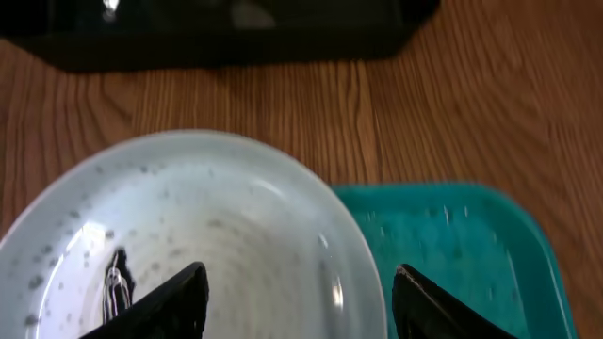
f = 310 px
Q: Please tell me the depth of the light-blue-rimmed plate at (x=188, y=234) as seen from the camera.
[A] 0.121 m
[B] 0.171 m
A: B
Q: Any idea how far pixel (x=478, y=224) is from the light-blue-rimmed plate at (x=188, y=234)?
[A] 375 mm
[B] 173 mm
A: B
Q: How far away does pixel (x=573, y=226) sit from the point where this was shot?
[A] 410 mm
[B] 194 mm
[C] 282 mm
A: B
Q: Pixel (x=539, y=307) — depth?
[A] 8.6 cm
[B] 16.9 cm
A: B
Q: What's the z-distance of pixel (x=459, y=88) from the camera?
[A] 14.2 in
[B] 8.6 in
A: B
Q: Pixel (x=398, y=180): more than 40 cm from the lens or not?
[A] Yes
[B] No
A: B
